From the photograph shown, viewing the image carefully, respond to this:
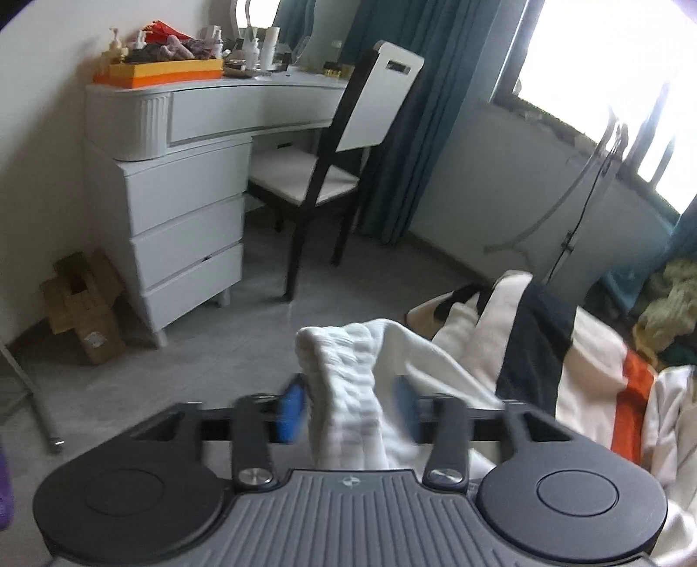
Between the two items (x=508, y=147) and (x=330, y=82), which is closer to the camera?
(x=330, y=82)

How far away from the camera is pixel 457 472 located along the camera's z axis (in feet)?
0.203

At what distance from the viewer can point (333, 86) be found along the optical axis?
85.9 centimetres

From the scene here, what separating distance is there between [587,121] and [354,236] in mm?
1340

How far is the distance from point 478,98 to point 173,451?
5.213 feet

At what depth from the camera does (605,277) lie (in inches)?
40.50

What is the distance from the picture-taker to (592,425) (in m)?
0.305

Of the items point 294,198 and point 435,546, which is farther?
point 294,198

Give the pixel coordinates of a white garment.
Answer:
[348, 384]

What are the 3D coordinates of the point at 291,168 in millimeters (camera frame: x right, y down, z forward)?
(-224, -510, 1110)

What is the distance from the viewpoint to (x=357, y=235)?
1.665m

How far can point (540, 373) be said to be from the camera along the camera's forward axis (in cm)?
33.3

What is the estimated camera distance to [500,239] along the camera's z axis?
1.414m

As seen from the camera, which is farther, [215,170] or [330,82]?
[330,82]

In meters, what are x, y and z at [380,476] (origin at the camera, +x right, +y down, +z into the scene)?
(0.006, 0.036, 0.062)

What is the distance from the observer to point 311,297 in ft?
4.207

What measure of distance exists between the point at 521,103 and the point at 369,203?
912mm

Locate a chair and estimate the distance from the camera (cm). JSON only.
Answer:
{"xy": [348, 144], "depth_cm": 86.5}

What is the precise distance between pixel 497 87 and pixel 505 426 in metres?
1.579

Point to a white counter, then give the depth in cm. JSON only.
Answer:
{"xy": [209, 114], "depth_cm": 59.5}
